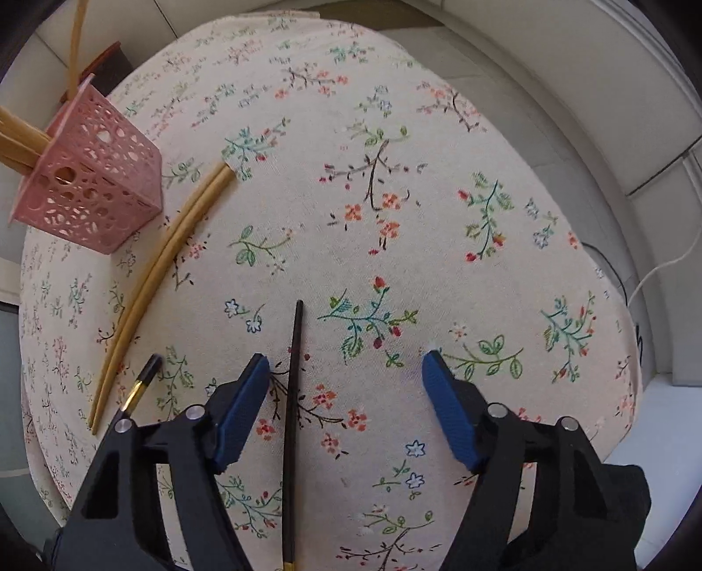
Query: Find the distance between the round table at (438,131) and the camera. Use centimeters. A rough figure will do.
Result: 14 centimeters.
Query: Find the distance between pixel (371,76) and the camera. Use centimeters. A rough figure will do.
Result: 15 centimeters.
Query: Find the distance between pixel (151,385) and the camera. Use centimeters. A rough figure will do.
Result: 13 centimeters.
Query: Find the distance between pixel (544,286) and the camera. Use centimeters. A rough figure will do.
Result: 12 centimeters.
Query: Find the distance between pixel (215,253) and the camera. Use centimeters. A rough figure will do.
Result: 14 centimeters.
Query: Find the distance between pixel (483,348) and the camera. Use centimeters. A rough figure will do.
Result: 11 centimeters.
